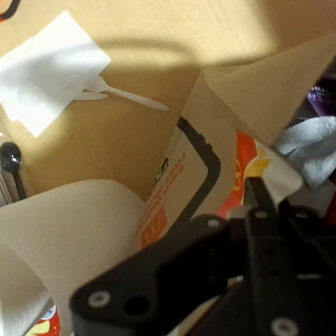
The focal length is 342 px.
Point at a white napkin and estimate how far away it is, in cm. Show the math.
Pixel: (46, 70)
Edges: (4, 109), (86, 33)
Span in the image = sqrt((86 - 4)**2 + (109 - 33)**2) = 112 px
Physical span ~ 17.5 cm
Depth = focal length * physical span / span in the image = 342 * 17.5 / 112 = 53.4 cm
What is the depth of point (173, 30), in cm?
49.4
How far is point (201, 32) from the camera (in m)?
0.490
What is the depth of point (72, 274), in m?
0.268
